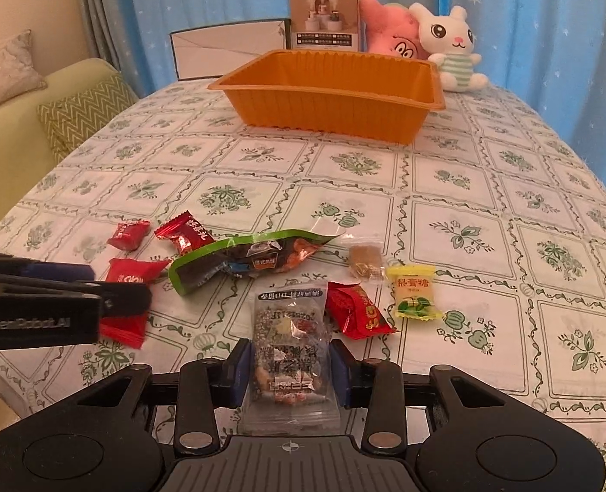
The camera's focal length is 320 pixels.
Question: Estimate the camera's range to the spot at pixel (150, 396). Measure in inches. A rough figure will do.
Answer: Its depth is about 3 in.

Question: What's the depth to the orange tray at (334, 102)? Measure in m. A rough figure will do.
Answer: Its depth is about 0.33 m.

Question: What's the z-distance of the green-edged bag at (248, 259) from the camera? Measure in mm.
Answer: Around 197 mm.

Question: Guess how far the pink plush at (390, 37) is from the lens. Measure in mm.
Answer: I'd estimate 521 mm.

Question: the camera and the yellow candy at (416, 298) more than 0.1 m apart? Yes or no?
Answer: Yes.

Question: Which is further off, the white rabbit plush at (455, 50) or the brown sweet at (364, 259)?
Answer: The white rabbit plush is further.

